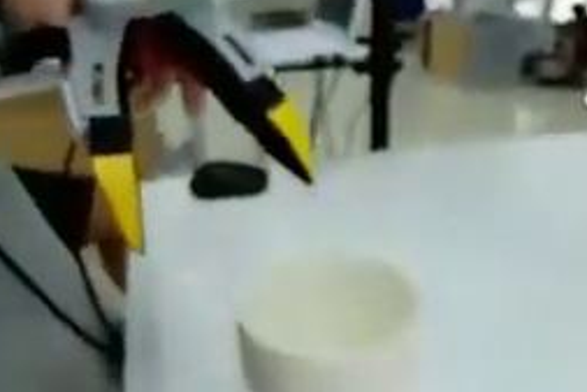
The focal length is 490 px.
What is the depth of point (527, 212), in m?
0.54
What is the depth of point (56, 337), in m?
0.27
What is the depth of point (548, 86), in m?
5.29
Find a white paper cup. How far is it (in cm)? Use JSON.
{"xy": [325, 325], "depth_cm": 18.6}
